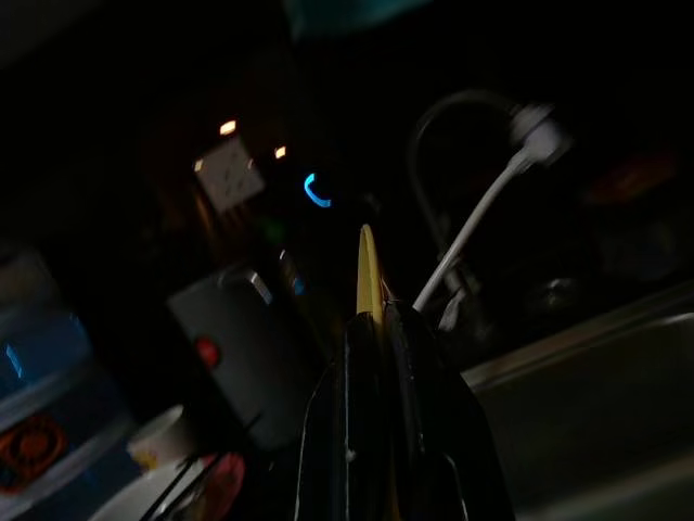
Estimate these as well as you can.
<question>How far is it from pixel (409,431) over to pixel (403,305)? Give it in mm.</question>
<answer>It's about 38 mm.</answer>
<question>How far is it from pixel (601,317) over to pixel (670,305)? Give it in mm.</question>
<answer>It's about 73 mm.</answer>
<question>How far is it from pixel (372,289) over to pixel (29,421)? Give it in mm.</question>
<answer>It's about 645 mm.</answer>
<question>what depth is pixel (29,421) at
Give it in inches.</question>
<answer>Depth: 22 in.</answer>
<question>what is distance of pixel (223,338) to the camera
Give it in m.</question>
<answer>0.56 m or so.</answer>
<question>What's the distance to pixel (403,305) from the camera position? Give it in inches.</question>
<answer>Close to 4 in.</answer>
